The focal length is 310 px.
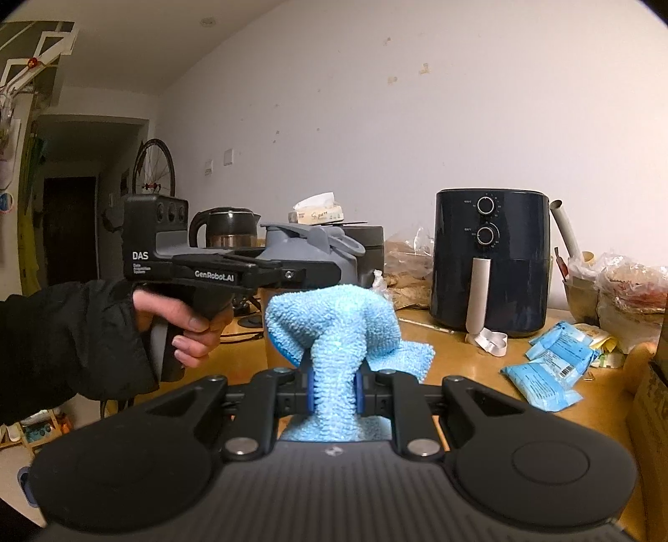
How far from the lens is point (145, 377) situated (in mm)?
248

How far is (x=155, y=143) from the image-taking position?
183.6 centimetres

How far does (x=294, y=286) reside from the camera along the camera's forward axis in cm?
23.3

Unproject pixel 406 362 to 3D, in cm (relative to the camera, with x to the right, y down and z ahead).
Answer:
(3.4, 3.6, 13.4)

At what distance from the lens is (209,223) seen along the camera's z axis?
0.898 metres

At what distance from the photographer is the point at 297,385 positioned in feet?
0.309

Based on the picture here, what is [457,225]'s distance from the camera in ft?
1.878

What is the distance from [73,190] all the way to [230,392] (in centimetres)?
469.2

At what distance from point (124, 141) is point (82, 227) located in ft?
4.716

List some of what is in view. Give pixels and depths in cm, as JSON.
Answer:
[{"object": "black air fryer", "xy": [491, 259], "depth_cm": 52.7}, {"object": "kettle", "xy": [228, 229], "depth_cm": 88.6}, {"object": "light blue cloth", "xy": [334, 329], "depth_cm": 11.9}, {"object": "wooden table", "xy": [459, 359], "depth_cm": 46.9}]

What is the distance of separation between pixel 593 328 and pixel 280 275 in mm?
546

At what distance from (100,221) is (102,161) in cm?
83.7

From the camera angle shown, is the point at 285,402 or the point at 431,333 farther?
the point at 431,333

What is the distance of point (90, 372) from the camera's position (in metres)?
0.231

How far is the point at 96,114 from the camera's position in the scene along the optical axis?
1.872m

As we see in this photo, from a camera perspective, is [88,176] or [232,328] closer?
[232,328]

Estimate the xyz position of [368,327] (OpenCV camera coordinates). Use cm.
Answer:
(1.5, 1.9, 12.7)

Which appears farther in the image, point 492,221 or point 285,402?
point 492,221
